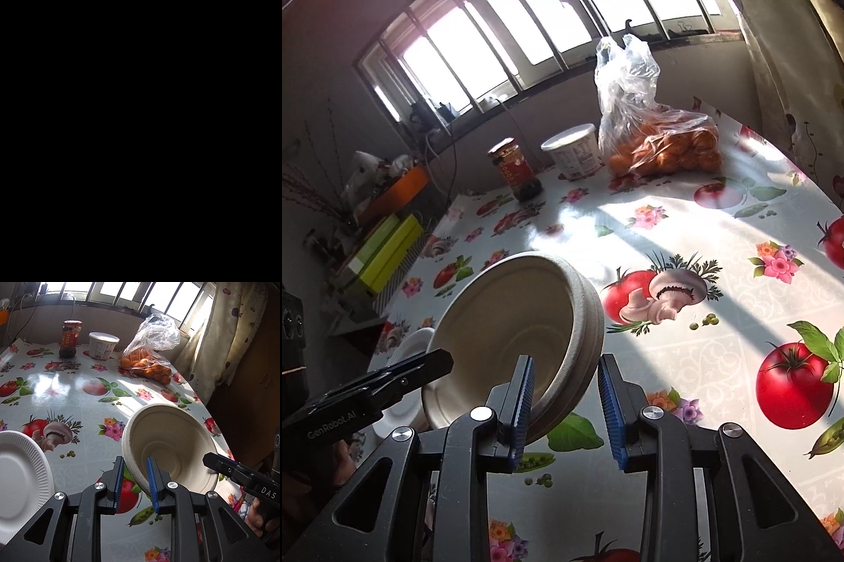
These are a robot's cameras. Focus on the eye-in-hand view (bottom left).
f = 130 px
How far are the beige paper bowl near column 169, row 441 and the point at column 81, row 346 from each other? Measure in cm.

roughly 56.8cm

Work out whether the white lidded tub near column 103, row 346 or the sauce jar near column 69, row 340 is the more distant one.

the white lidded tub

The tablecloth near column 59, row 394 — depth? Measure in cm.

roughly 25.9cm

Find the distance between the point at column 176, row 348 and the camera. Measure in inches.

roughly 28.9in

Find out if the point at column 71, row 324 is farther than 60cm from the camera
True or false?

false

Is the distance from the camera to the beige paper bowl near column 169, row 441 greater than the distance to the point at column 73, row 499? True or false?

true

